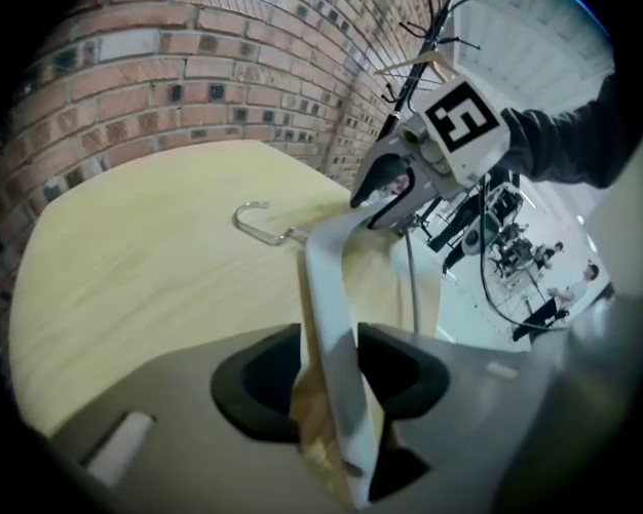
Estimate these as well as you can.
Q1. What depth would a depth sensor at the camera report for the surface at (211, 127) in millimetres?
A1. Its depth is about 289 mm.

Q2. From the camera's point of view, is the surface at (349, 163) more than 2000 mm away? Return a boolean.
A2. false

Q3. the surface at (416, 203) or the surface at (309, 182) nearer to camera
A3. That's the surface at (416, 203).

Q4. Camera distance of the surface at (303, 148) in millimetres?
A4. 597 mm or so.

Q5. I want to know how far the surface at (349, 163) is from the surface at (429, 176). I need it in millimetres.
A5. Roughly 1023 mm in a straight line.

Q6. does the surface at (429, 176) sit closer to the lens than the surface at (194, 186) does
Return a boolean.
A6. true

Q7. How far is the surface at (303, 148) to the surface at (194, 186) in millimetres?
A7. Roughly 574 mm in a straight line.

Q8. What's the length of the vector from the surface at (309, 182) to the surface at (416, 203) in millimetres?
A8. Looks like 208 mm.

